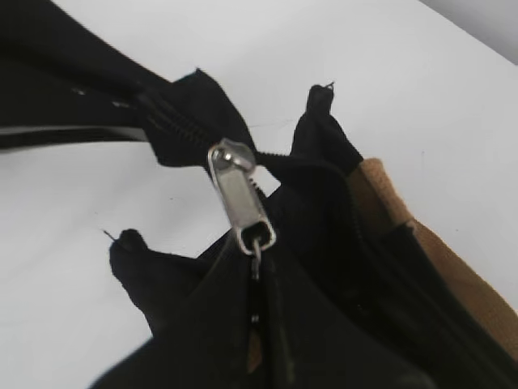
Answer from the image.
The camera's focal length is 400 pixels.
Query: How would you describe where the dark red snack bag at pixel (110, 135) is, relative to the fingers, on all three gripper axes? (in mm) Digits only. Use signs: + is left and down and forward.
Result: Not in this picture.
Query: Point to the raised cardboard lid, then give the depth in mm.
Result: Raised cardboard lid not visible.
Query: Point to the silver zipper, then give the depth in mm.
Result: (240, 202), 110 mm
